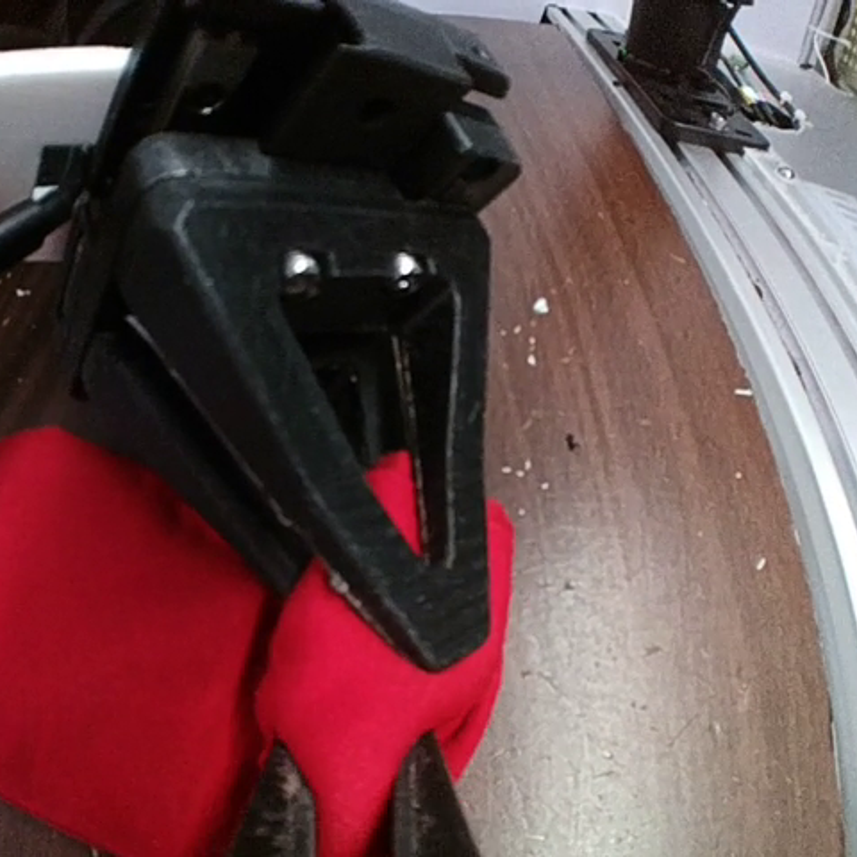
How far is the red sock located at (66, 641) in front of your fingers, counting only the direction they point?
That'd be 1.9cm.

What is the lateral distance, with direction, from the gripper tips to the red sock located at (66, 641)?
About 5.9cm left.

